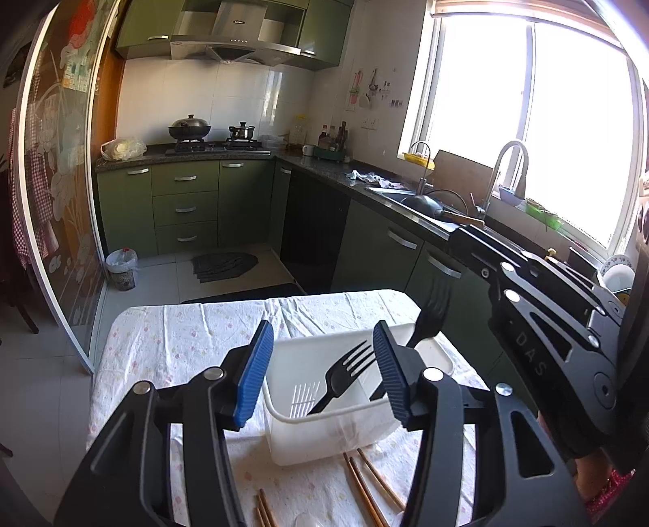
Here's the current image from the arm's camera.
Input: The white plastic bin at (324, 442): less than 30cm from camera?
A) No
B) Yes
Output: B) Yes
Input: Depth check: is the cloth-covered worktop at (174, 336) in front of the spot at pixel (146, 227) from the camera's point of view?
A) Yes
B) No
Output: A) Yes
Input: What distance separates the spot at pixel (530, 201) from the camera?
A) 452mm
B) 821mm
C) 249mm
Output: B) 821mm
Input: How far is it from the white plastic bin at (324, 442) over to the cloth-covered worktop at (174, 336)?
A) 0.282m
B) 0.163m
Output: A) 0.282m
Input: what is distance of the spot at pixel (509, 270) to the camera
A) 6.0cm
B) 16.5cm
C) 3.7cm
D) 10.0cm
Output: D) 10.0cm
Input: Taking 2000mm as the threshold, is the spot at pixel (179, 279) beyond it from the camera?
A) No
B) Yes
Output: A) No
